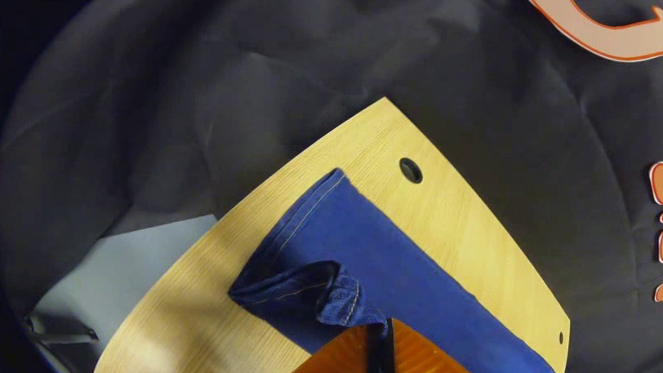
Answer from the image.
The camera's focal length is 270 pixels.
> please estimate depth for pixel [395, 105]
In mm, please. A rough figure will do.
600
> Figure out whether pixel [295, 259] or pixel [187, 351] is nearer the camera.
pixel [187, 351]
> Guess how far pixel [563, 304] is from the lens. In mm, please. A rough figure will do.
628
> What's the depth to pixel [419, 251]? In mm, please. A rough figure will do.
385
> Pixel [390, 294] vs pixel [241, 325], which is nearer the lens?
pixel [241, 325]
> need distance pixel [390, 294] to pixel [395, 105]
In mm, please. A rough figure will do.
490
